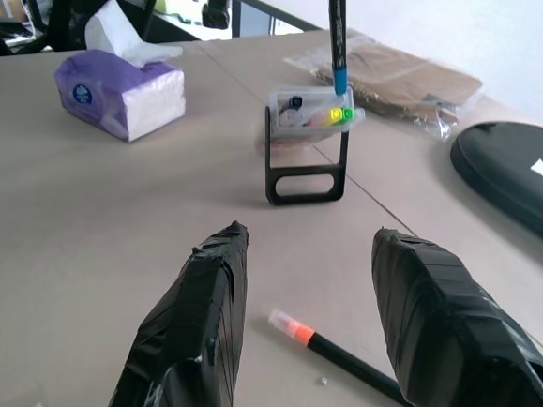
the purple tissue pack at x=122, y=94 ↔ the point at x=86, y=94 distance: 5.2 centimeters
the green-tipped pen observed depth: 28.2 centimeters
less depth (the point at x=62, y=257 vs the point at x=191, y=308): The point at x=191, y=308
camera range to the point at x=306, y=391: 20.8 centimeters
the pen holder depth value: 28.6 centimeters
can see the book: No
